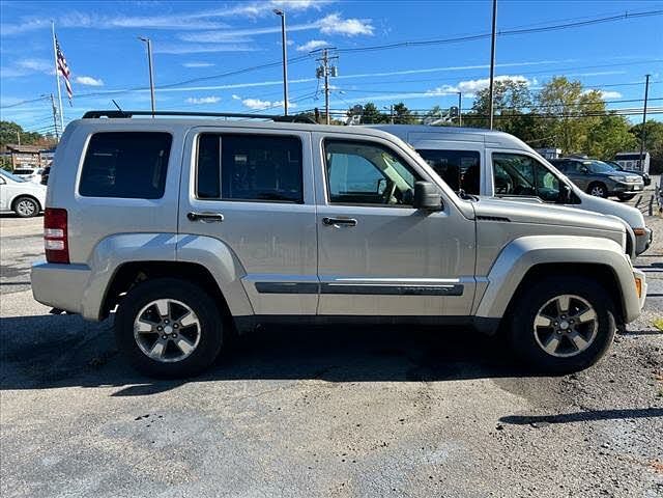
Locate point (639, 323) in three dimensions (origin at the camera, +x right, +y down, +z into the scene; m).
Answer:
(3.29, 0.79, 5.38)

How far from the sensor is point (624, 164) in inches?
1924

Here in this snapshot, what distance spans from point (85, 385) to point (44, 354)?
0.97 metres

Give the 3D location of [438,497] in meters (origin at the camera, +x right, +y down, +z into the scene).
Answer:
(0.55, 1.28, 2.60)

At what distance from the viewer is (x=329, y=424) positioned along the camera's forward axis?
11.0ft

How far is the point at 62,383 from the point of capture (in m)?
4.06

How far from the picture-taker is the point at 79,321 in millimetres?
5602

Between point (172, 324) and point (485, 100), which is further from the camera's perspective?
point (485, 100)

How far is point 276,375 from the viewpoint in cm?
414

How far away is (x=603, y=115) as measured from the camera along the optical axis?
198 ft

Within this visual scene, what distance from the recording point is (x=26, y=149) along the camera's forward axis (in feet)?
238

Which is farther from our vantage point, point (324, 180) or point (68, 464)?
point (324, 180)

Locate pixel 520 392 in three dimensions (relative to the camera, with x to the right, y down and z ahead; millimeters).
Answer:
(1409, 1069, 3762)

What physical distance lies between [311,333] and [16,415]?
257cm

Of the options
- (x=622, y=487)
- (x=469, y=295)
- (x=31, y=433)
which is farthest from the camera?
(x=469, y=295)

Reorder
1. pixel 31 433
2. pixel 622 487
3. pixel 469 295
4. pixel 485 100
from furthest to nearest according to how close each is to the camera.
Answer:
pixel 485 100 > pixel 469 295 > pixel 31 433 > pixel 622 487

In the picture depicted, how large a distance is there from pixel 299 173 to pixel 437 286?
138cm

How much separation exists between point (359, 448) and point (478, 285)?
159cm

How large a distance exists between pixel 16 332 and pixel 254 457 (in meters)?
3.65

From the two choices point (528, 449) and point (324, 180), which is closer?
point (528, 449)

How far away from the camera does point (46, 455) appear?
3053 mm

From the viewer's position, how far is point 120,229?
3809 mm

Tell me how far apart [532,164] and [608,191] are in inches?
579
